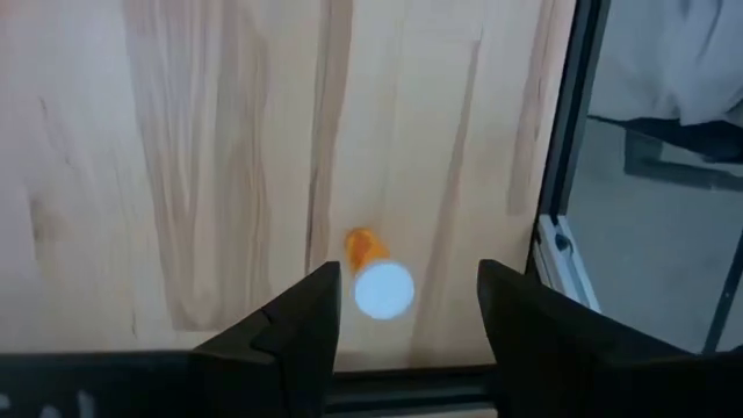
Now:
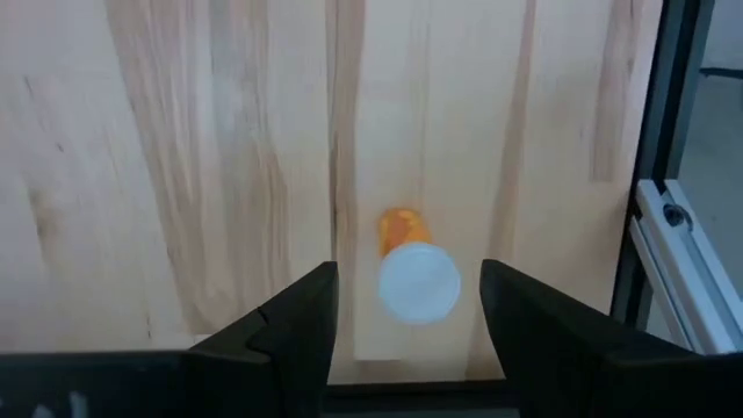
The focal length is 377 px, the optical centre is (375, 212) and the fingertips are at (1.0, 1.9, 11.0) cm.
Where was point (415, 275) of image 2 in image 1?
[382, 283]
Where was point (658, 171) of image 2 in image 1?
[553, 209]
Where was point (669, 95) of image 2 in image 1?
[561, 155]
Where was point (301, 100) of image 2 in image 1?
[290, 139]
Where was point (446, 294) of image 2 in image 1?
[402, 297]
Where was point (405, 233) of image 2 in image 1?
[367, 249]
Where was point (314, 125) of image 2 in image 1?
[299, 160]
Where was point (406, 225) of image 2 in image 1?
[368, 243]
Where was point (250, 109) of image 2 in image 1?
[246, 142]
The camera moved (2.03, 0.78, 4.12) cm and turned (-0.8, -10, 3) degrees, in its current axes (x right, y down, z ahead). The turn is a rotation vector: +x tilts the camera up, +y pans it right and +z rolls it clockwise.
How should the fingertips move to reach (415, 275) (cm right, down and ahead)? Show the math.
Match in image 1: (382, 283)
Lens distortion: small
Corrected for the turn = (382, 283) rotated by (0.8, 10, -3) degrees = (452, 277)
Disparity in x = 452 − 415 = 37 px
Pixels from centre = 452 − 375 = 77 px
Depth = (focal length × move right − pixels from centre × move ahead) ÷ disparity = (377 × 2.03 − 77 × 4.12) ÷ 37 = (765.31 − 317.24) ÷ 37 = 448.07 ÷ 37 = 12.1 cm
Right of the camera = (x − centre x) × depth ÷ focal length = (415 − 375) × 12.1 ÷ 377 = 1.3 cm
Down from the camera = (y − centre y) × depth ÷ focal length = (275 − 212) × 12.1 ÷ 377 = 2.0 cm
From the fingertips = (right, down, depth) − fingertips = (1.3, 2.0, 12.1) − (1.0, 1.9, 11.0) = (0.3, 0.1, 1.1) cm
Would the fingertips close on that exact spot? maybe
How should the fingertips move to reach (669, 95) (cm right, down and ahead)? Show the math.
Match in image 1: (561, 155)
Lens distortion: small
Corrected for the turn = (561, 155) rotated by (0.8, 10, -3) degrees = (648, 130)
Disparity in y = 130 − 95 = 35 px
Pixels from centre = 130 − 212 = -82 px
Depth = (focal length × move down − pixels from centre × move ahead) ÷ disparity = (377 × 0.78 − (-82) × 4.12) ÷ 35 = (294.06 − (-337.84)) ÷ 35 = 631.9 ÷ 35 = 18.1 cm
Right of the camera ≈ 14.3 cm
Down from the camera ≈ -5.7 cm
From the fingertips = (right, down, depth) − fingertips = (14.3, -5.7, 18.1) − (1.0, 1.9, 11.0) = (13.3, -7.6, 7.1) cm
Would the fingertips close on that exact spot? no
